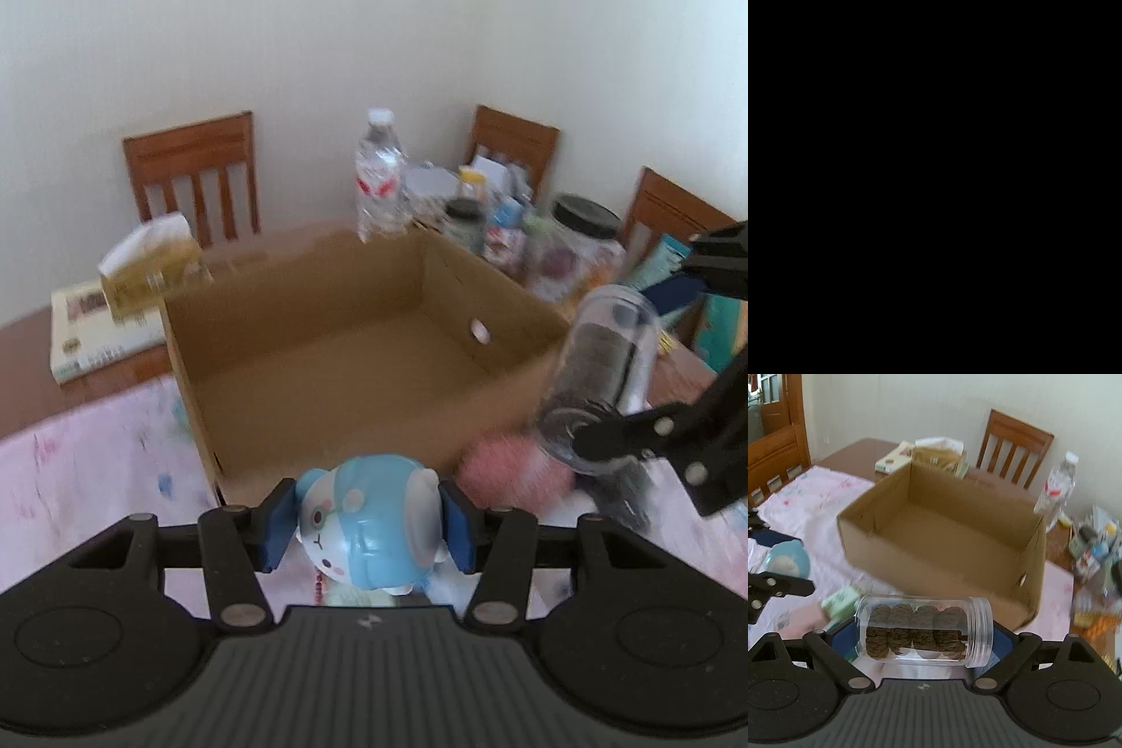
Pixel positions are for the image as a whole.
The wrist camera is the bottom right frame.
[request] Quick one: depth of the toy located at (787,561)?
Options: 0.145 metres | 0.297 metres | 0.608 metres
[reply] 0.145 metres
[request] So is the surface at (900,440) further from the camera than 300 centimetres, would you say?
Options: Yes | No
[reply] No
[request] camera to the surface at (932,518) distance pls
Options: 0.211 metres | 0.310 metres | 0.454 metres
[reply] 0.454 metres
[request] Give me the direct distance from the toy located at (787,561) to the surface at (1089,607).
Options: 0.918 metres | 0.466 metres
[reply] 0.466 metres
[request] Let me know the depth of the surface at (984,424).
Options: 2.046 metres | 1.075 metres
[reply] 1.075 metres
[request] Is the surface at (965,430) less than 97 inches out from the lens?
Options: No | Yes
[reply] Yes
